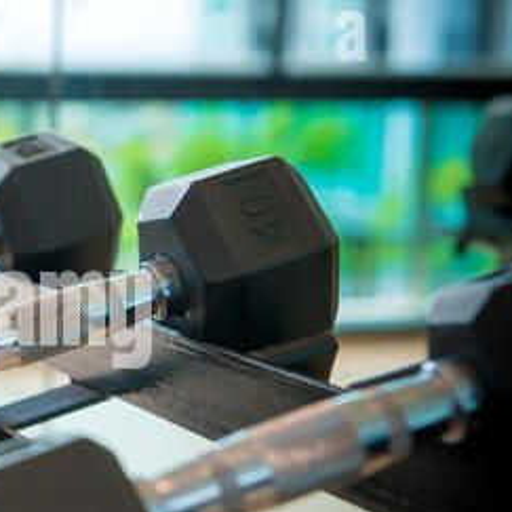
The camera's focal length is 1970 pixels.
- How much is the width of the chrome metal shaft at (x=314, y=445)?
- Approx. 3 centimetres.
- Actual length of the chrome metal shaft at (x=314, y=445), please.
- Approx. 13 centimetres.
- what depth is the chrome dumbbell handle at (x=53, y=323) at
- Approx. 91 centimetres.
